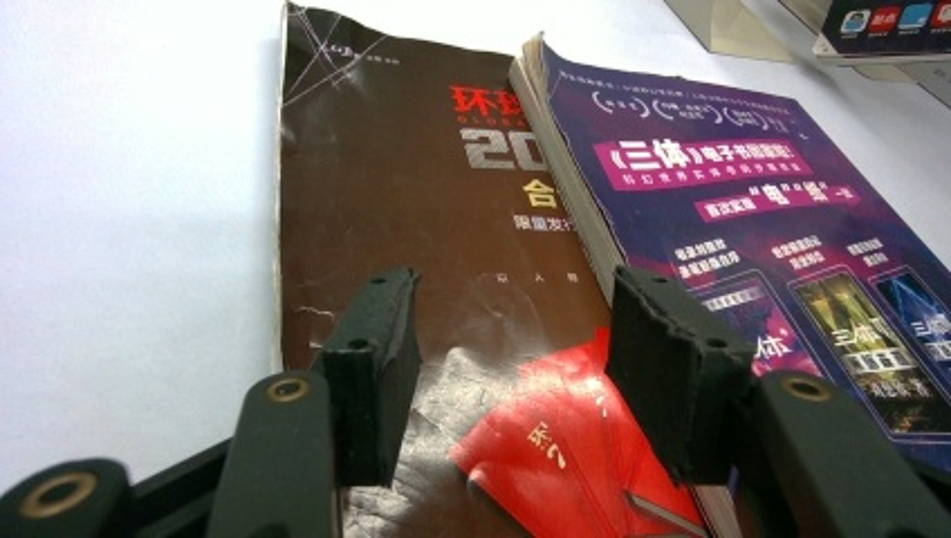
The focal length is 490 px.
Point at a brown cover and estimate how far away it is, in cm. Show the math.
Location: (404, 196)
Edges: (281, 270), (588, 270)
Size in pixels = 588 - 281 = 307 px
True size ≈ 9.9 cm
Depth = focal length × true size / size in pixels = 490 × 9.9 / 307 = 15.8 cm
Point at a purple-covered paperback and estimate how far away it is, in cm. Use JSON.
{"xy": [743, 209], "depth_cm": 18.8}
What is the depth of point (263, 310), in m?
0.133
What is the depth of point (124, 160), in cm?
14.9
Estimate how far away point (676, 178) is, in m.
0.187
